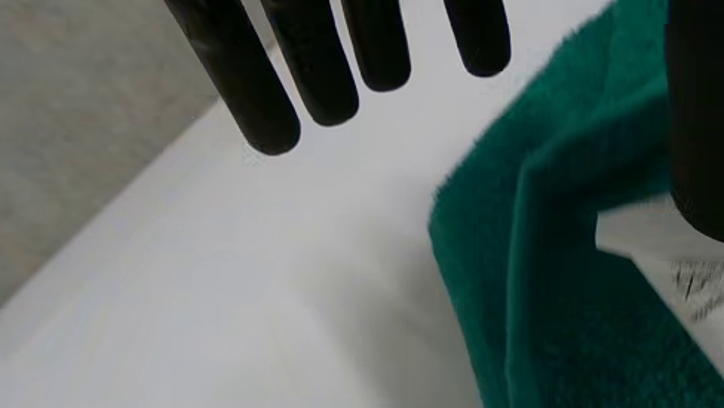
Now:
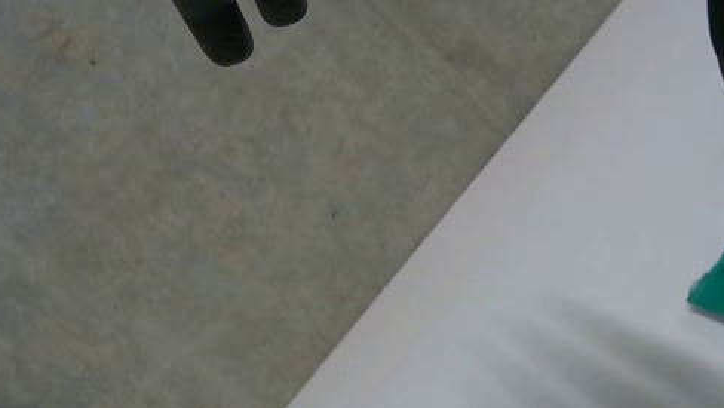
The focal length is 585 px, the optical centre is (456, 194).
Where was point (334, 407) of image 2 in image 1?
[151, 203]
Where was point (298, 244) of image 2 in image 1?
[118, 28]
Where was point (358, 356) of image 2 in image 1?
[184, 157]
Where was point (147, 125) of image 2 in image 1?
out of view
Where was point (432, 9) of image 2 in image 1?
out of view
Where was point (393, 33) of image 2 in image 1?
out of view
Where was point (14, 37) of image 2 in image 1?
out of view
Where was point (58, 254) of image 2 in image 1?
out of view
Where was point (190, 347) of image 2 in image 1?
out of view
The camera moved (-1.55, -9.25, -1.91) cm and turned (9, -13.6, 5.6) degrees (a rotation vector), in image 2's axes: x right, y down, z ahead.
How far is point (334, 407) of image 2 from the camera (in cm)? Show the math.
Same point in image 1: (151, 203)
Lens distortion: small
Without the rotation = (151, 203) rotated by (-9, 13.6, -5.6) degrees = (314, 313)
Parallax in y = 313 - 407 = -94 px
Pixels from centre = 313 - 194 = 119 px
Depth = (focal length · move down - pixels from centre · move ahead) / parallax = (585 · (-9.25) - 119 · (-1.91)) / (-94) = (-5411.25 - (-227.29)) / (-94) = -5183.96 / (-94) = 55.1 cm
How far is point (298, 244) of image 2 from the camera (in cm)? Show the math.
Same point in image 1: (118, 28)
Lens distortion: small
Without the rotation = (118, 28) rotated by (-9, 13.6, -5.6) degrees = (281, 158)
Parallax in y = 158 - 244 = -86 px
Pixels from centre = 158 - 194 = -36 px
Depth = (focal length · move down - pixels from centre · move ahead) / parallax = (585 · (-9.25) - (-36) · (-1.91)) / (-86) = (-5411.25 - 68.76) / (-86) = -5480.01 / (-86) = 63.7 cm
